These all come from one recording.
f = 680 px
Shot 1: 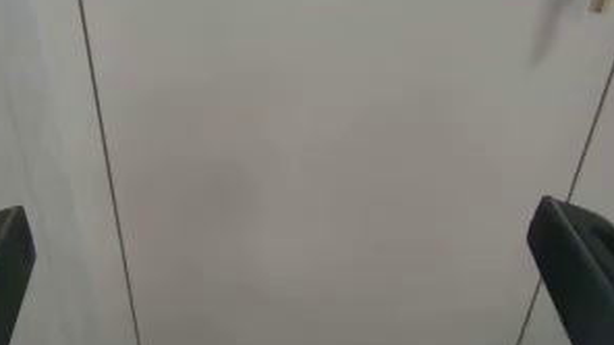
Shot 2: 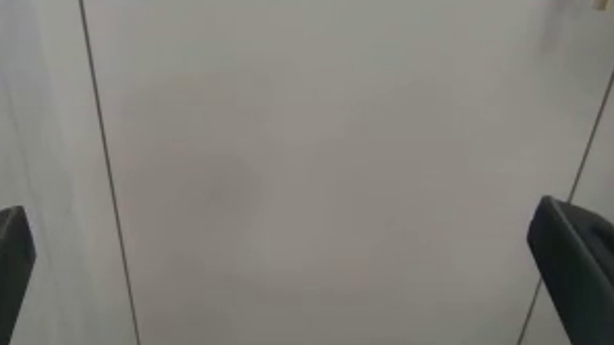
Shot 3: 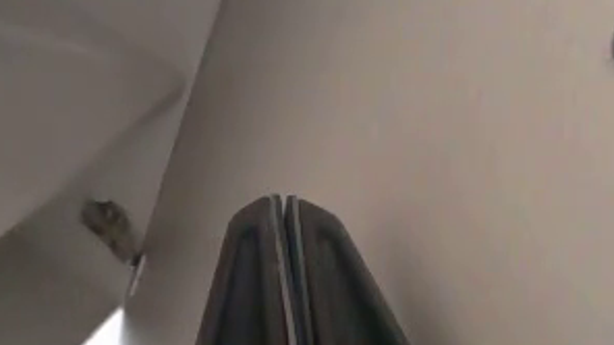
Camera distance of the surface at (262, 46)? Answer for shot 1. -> Roughly 504 millimeters
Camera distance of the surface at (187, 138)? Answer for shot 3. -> Roughly 478 millimeters
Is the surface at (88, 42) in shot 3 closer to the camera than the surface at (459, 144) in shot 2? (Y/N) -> Y
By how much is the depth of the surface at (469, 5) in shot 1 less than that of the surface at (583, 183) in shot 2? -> 110 millimeters
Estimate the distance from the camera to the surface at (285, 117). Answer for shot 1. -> Roughly 541 millimeters
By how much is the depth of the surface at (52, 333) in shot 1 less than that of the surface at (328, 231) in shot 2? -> 125 millimeters
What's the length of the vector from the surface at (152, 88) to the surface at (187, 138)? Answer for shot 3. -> Roughly 42 millimeters
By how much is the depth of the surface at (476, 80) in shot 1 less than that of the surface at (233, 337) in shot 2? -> 142 millimeters
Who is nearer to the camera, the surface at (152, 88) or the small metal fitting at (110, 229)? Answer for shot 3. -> The surface at (152, 88)
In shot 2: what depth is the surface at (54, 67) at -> Roughly 499 millimeters
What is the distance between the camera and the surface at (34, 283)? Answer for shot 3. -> Roughly 633 millimeters
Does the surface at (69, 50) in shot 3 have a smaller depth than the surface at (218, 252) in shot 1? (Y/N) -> Y
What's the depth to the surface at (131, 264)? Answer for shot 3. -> Roughly 601 millimeters
